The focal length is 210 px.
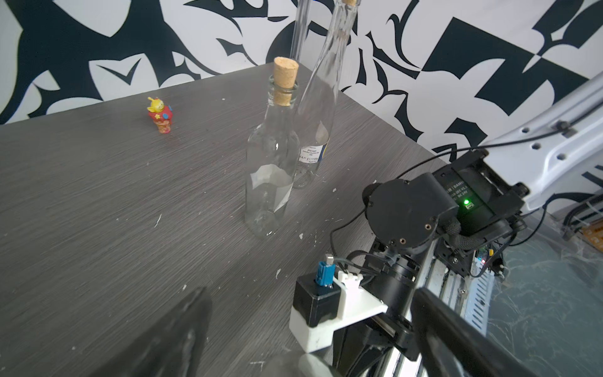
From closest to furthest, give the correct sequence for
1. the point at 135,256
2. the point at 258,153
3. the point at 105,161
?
the point at 258,153 < the point at 135,256 < the point at 105,161

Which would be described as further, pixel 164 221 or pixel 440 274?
pixel 440 274

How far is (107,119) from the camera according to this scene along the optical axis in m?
0.447

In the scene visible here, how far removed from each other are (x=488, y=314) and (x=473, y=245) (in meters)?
0.288

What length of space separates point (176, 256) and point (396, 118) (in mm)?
753

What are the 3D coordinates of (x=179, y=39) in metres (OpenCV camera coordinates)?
(-0.329, -0.339, 0.541)

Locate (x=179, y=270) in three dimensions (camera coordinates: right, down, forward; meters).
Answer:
(-0.189, 0.125, 0.311)

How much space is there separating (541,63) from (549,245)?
0.416 metres

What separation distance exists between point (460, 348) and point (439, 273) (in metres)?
0.422

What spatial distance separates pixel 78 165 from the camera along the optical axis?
373mm

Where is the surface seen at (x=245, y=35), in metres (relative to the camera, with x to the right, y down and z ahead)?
(-0.198, -0.436, 0.676)

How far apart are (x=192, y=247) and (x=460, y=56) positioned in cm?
76.7

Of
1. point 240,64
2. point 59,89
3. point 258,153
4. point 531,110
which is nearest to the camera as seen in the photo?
point 258,153

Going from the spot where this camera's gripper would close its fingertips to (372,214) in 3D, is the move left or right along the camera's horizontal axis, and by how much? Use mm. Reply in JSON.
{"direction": "right", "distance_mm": 58}

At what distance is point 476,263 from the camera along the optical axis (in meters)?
0.436

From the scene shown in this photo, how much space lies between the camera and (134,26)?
46.2 centimetres

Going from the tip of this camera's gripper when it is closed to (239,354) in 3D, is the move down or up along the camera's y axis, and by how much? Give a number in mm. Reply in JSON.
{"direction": "down", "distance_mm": 160}

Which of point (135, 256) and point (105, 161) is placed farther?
point (105, 161)

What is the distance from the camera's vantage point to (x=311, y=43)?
2.742ft

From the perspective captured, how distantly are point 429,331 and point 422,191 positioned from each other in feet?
0.383

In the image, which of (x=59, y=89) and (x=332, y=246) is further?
(x=59, y=89)

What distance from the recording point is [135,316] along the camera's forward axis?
0.270 meters

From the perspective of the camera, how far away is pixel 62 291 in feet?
0.879

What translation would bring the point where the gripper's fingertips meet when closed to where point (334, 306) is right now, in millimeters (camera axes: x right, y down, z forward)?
(23, 48, 82)

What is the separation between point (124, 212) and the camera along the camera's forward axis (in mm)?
342

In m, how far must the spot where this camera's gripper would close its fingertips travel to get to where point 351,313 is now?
0.118

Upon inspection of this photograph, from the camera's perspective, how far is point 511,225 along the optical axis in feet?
0.694
